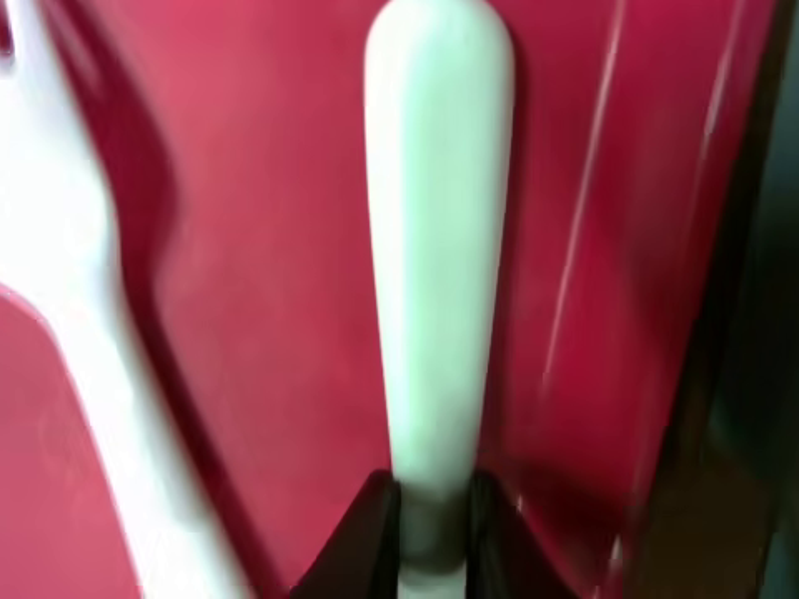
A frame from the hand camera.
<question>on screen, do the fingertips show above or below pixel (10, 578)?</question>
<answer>above</answer>
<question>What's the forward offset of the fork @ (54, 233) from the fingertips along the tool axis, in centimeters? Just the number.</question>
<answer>0.7</answer>
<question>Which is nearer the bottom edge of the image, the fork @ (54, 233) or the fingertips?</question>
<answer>the fingertips</answer>
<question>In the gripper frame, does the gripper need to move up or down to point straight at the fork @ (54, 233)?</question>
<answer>up</answer>
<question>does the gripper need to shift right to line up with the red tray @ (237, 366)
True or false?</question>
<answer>false</answer>
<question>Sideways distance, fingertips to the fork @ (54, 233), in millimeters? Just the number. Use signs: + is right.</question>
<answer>-58</answer>
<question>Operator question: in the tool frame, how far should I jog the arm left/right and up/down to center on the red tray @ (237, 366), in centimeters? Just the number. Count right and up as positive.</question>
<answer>(-3.3, 2.2)</answer>
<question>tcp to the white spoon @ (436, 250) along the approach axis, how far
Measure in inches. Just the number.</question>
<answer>0.3</answer>
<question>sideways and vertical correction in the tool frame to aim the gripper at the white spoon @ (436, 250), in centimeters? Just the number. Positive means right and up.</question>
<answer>(0.1, 4.3)</answer>
